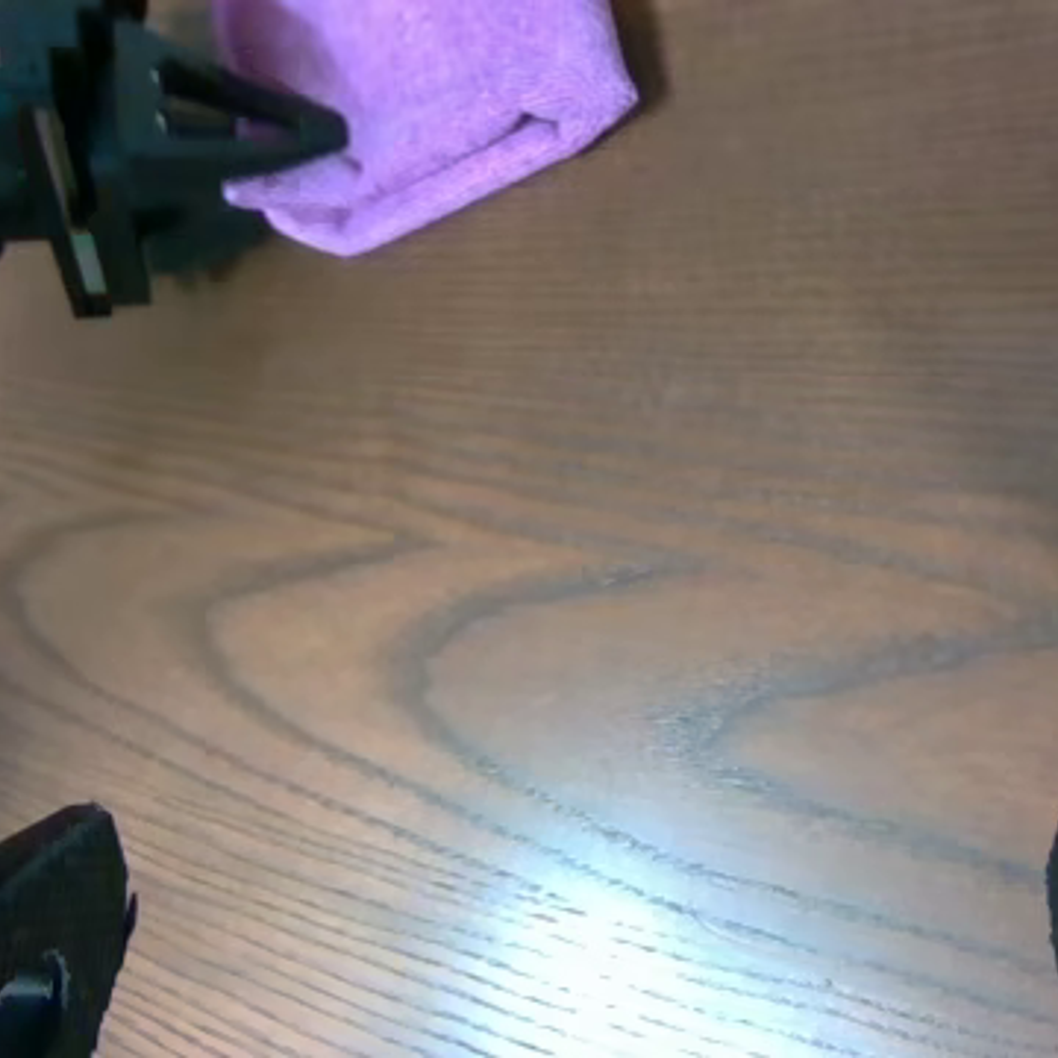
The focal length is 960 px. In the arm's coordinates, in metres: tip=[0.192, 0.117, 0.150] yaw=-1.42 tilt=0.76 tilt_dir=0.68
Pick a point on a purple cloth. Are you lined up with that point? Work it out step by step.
Purple cloth: at (474, 86)
Where the gripper would land, going straight down: (856, 786)
Offset right in the picture ≈ -0.101 m
Offset up in the picture ≈ 0.213 m
Picture right, in the arm's axes = (cos(yaw), sin(yaw)) = (cos(-1.42), sin(-1.42)) = (0.150, -0.989)
Picture up, in the arm's axes = (-sin(yaw), cos(yaw)) = (0.989, 0.150)
Move = offset right * picture right + offset up * picture up = -0.101 * (0.150, -0.989) + 0.213 * (0.989, 0.150) = (0.196, 0.132) m
New position = tip + move = (0.192, 0.117) + (0.196, 0.132) = (0.388, 0.249) m
Distance to move = sqrt(0.196^2 + 0.132^2) = 0.236 m
Lined up (within 0.02 m)? 0.236 >= 0.02, so no
